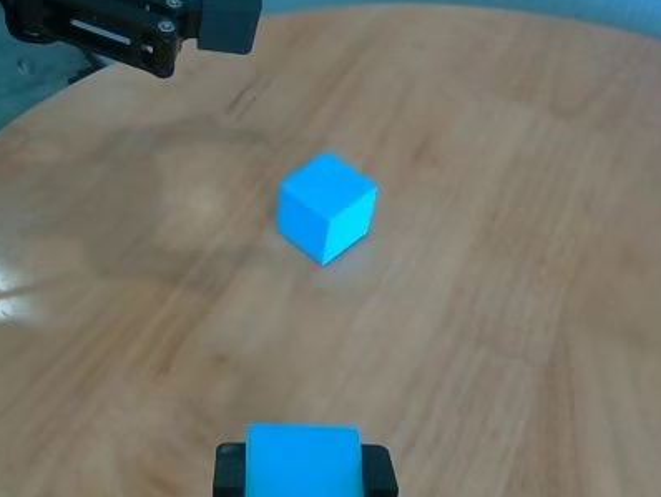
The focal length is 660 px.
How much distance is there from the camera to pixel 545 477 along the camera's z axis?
24.3cm

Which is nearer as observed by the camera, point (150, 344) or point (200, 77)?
point (150, 344)

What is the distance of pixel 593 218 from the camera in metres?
0.335

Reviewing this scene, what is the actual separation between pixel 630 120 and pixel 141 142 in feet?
0.885

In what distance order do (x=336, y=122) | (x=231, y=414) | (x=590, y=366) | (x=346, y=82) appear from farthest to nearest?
(x=346, y=82)
(x=336, y=122)
(x=590, y=366)
(x=231, y=414)

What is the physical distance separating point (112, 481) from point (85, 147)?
179 mm

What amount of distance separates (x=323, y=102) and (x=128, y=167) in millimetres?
115

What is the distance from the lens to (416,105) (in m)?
0.379

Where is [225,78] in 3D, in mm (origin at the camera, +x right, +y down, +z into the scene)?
(-61, -96, 376)

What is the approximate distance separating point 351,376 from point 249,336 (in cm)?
4.4

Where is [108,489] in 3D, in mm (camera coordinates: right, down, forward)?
(-78, 85, 218)

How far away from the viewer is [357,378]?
0.260m

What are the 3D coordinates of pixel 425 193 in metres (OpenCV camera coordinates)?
(0.046, -0.027, 0.333)

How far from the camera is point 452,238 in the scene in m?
0.316

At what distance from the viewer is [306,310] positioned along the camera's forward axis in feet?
0.915

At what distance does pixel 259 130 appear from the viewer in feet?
1.149

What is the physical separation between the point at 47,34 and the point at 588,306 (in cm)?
24.1

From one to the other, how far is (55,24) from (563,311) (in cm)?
23.0

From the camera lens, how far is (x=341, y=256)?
0.300 metres

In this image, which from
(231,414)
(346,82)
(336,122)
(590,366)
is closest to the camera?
(231,414)

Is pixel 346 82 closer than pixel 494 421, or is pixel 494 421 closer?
pixel 494 421

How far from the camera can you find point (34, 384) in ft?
0.788
